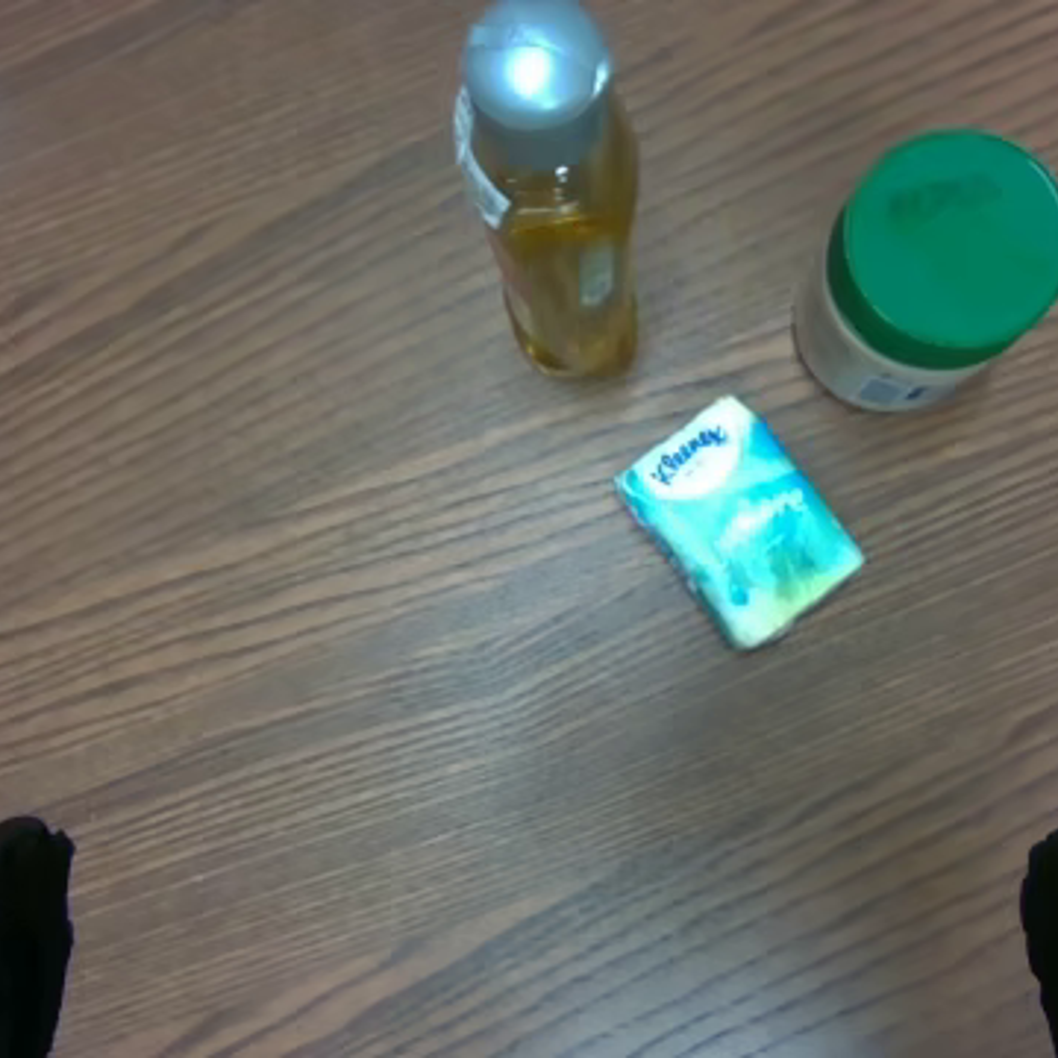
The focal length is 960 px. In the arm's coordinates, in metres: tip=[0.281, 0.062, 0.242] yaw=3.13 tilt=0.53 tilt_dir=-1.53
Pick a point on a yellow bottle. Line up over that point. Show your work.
Yellow bottle: at (542, 130)
Where the gripper would land: (597, 693)
Offset right in the picture ≈ -0.011 m
Offset up in the picture ≈ 0.130 m
Picture right, in the arm's axes = (cos(yaw), sin(yaw)) = (cos(3.13), sin(3.13)) = (-1.000, 0.012)
Picture up, in the arm's axes = (-sin(yaw), cos(yaw)) = (-0.012, -1.000)
Move = offset right · picture right + offset up · picture up = -0.011 · (-1.000, 0.012) + 0.130 · (-0.012, -1.000) = (0.009, -0.130) m
New position = tip + move = (0.281, 0.062) + (0.009, -0.130) = (0.290, -0.068) m
Distance to move = √(0.009² + (-0.130)²) = 0.130 m
Lined up to begin with (within 0.02 m)? 0.130 ≥ 0.02, so no
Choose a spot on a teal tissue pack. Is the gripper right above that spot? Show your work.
Teal tissue pack: at (718, 495)
Where the gripper would land: (597, 693)
Offset right in the picture ≈ 0.040 m
Offset up in the picture ≈ 0.068 m
Picture right, in the arm's axes = (cos(yaw), sin(yaw)) = (cos(3.13), sin(3.13)) = (-1.000, 0.012)
Picture up, in the arm's axes = (-sin(yaw), cos(yaw)) = (-0.012, -1.000)
Move = offset right · picture right + offset up · picture up = 0.040 · (-1.000, 0.012) + 0.068 · (-0.012, -1.000) = (-0.041, -0.068) m
New position = tip + move = (0.281, 0.062) + (-0.041, -0.068) = (0.240, -0.006) m
Distance to move = √((-0.041)² + (-0.068)²) = 0.079 m
Lined up (within 0.02 m)? 0.079 ≥ 0.02, so no
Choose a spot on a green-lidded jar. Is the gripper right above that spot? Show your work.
Green-lidded jar: at (941, 268)
Where the gripper would land: (597, 693)
Offset right in the picture ≈ 0.098 m
Offset up in the picture ≈ 0.125 m
Picture right, in the arm's axes = (cos(yaw), sin(yaw)) = (cos(3.13), sin(3.13)) = (-1.000, 0.012)
Picture up, in the arm's axes = (-sin(yaw), cos(yaw)) = (-0.012, -1.000)
Move = offset right · picture right + offset up · picture up = 0.098 · (-1.000, 0.012) + 0.125 · (-0.012, -1.000) = (-0.100, -0.124) m
New position = tip + move = (0.281, 0.062) + (-0.100, -0.124) = (0.181, -0.062) m
Distance to move = √((-0.100)² + (-0.124)²) = 0.159 m
Lined up (within 0.02 m)? 0.159 ≥ 0.02, so no
